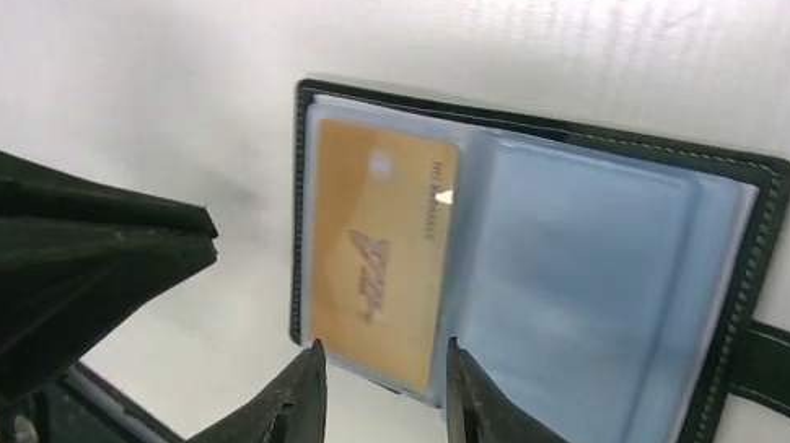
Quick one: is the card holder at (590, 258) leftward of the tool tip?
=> No
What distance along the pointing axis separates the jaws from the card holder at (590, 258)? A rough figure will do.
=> Approx. 3 cm.
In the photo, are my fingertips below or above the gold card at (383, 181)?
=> Below.
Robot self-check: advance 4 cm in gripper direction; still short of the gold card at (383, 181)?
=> Yes
